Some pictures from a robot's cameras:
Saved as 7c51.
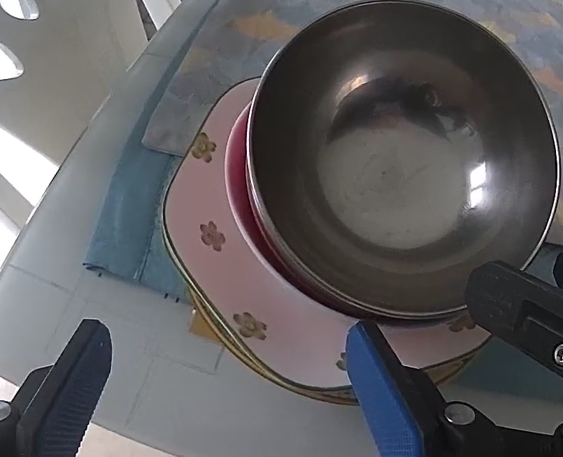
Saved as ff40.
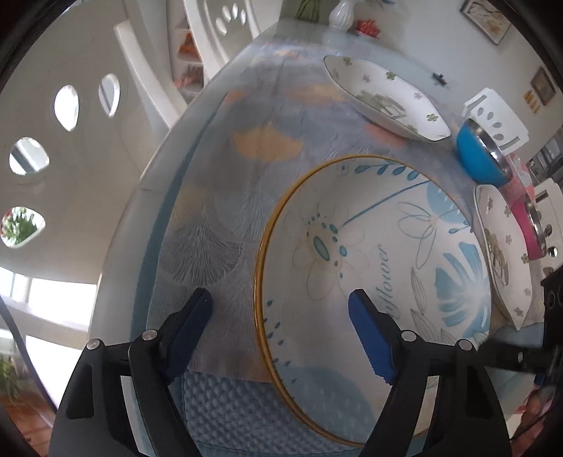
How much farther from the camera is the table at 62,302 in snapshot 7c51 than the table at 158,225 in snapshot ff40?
8.0 centimetres

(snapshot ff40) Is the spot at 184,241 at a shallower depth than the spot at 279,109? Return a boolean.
true

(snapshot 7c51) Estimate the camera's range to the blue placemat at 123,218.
25.5 centimetres

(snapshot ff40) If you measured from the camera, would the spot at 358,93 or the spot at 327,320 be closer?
the spot at 327,320

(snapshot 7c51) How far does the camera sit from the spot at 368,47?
16.1 centimetres

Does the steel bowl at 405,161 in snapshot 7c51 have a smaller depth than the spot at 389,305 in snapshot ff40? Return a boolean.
false

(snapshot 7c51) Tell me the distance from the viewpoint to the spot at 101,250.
24.2 centimetres

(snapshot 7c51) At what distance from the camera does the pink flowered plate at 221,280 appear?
19.1 centimetres

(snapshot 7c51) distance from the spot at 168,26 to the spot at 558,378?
43.2 centimetres

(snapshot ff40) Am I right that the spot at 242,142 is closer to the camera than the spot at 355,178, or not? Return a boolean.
false

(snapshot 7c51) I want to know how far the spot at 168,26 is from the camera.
36.2 centimetres

